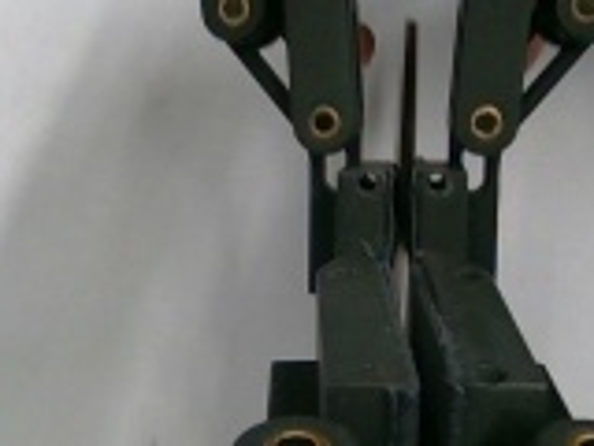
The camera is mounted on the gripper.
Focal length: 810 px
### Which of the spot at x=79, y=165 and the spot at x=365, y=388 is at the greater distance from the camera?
the spot at x=79, y=165

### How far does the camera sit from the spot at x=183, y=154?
8.8 inches

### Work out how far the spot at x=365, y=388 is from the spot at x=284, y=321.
4.5 inches

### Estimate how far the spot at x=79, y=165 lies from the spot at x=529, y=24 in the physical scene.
5.3 inches

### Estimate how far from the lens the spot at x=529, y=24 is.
4.8 inches

